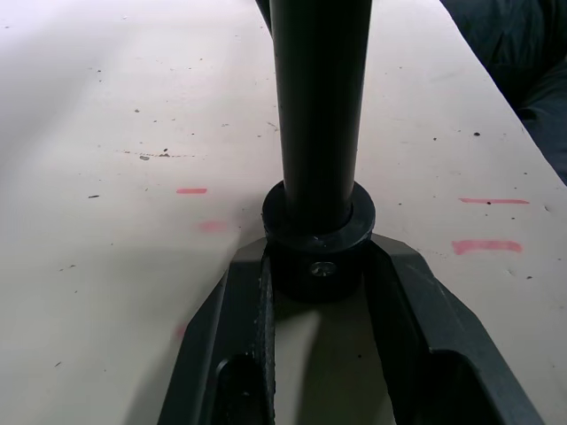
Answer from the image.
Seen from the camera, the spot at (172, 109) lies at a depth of 16.2cm.
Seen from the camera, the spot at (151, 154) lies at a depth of 13.9cm.
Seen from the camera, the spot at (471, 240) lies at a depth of 10.9cm.
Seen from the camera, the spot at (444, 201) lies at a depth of 12.1cm.
